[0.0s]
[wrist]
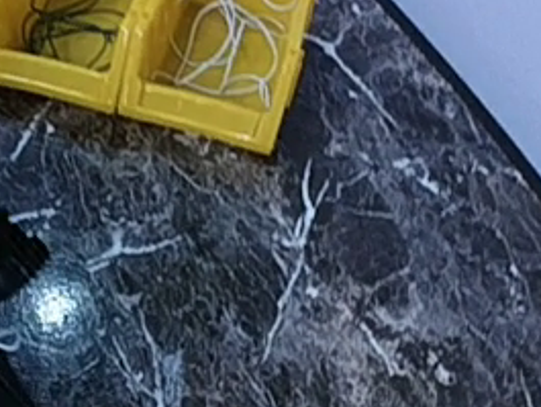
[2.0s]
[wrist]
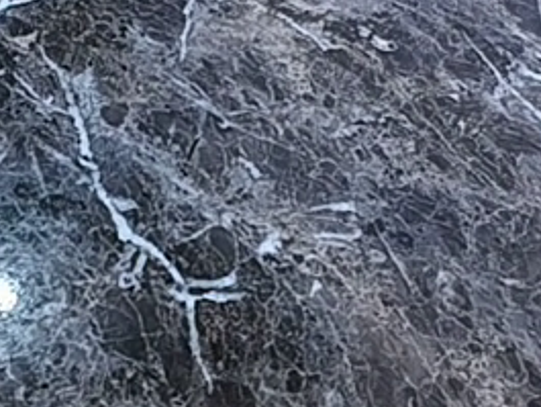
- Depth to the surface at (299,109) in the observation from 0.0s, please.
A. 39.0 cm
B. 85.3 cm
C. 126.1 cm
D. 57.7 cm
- D. 57.7 cm
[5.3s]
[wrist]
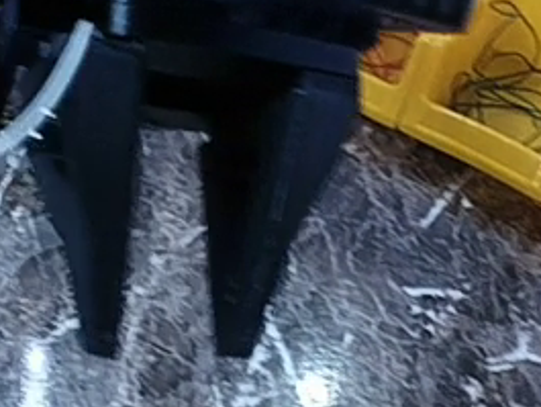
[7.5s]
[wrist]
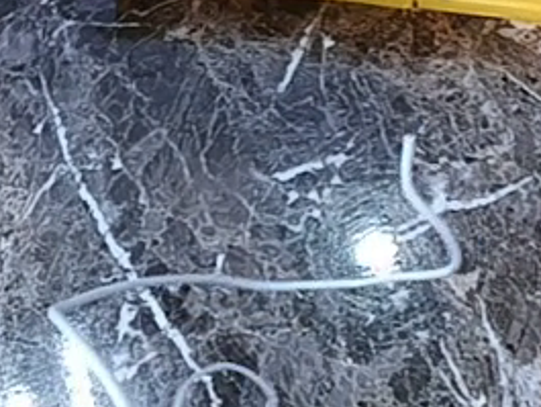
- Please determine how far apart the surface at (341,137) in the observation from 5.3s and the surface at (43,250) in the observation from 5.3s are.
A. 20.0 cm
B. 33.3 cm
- B. 33.3 cm
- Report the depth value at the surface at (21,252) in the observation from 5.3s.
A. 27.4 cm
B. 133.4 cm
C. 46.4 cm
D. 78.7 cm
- C. 46.4 cm
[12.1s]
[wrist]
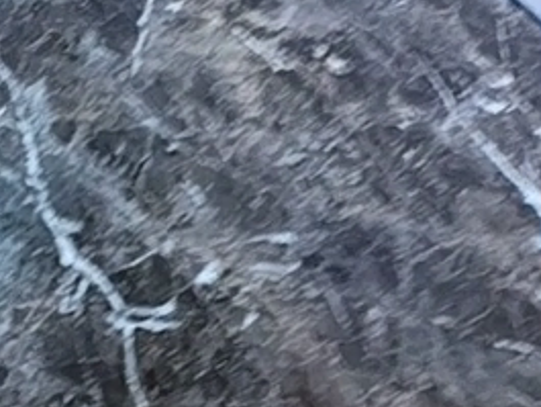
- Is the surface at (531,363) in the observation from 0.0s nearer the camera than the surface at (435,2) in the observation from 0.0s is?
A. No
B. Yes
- B. Yes
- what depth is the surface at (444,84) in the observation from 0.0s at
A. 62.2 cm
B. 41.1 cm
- A. 62.2 cm
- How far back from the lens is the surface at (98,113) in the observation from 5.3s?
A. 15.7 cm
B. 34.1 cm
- A. 15.7 cm
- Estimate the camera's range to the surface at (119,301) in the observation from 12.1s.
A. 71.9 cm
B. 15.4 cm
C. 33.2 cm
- C. 33.2 cm
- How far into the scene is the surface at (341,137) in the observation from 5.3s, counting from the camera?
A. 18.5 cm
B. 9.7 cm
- A. 18.5 cm
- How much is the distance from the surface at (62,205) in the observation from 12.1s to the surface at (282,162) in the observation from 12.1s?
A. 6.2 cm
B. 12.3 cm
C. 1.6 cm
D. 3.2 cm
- B. 12.3 cm
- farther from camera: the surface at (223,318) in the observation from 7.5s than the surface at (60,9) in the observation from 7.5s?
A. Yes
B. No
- B. No
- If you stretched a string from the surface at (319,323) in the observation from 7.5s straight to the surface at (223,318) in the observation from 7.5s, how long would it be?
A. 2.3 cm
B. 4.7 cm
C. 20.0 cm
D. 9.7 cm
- B. 4.7 cm
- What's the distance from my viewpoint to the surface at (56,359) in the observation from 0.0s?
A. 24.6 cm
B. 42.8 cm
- B. 42.8 cm
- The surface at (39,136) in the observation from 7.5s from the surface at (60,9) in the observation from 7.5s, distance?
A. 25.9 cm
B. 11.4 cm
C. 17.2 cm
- B. 11.4 cm
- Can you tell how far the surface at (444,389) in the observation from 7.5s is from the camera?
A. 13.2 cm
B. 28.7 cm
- B. 28.7 cm
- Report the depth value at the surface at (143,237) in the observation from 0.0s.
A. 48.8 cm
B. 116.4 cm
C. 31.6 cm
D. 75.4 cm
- A. 48.8 cm
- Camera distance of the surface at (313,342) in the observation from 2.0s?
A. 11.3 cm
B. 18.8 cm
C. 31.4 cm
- C. 31.4 cm
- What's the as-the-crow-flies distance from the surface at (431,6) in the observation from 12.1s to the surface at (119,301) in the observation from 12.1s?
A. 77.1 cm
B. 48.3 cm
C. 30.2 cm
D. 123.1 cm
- C. 30.2 cm
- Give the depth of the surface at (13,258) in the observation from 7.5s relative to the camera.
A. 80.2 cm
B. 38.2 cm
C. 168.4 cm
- B. 38.2 cm
